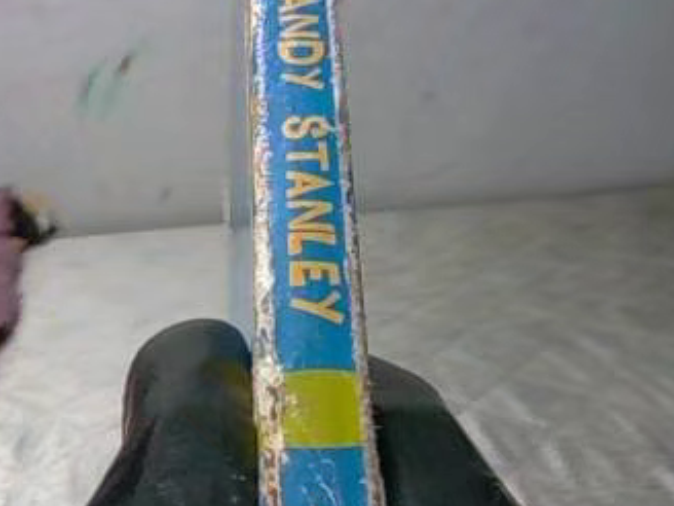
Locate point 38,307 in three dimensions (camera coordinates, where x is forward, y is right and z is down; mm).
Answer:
(1190, -445, 79)

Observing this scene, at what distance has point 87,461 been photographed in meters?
0.807

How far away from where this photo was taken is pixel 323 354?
70mm

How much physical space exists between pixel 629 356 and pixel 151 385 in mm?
1014

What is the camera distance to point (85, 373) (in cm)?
98.8

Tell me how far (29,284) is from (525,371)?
30.00 inches

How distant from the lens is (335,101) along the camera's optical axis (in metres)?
0.085

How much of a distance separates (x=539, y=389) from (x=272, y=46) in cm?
90.3

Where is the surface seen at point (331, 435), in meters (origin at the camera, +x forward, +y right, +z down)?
(0.066, -0.001, 0.015)

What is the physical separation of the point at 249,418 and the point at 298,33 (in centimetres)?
4.2

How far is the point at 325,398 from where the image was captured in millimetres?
68

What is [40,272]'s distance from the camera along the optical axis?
131.9 centimetres

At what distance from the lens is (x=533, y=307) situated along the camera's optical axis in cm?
116.0

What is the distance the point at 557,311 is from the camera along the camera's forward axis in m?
1.145

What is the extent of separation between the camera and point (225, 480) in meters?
0.063

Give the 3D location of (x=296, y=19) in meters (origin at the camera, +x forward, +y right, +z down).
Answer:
(0.091, -0.005, -0.025)
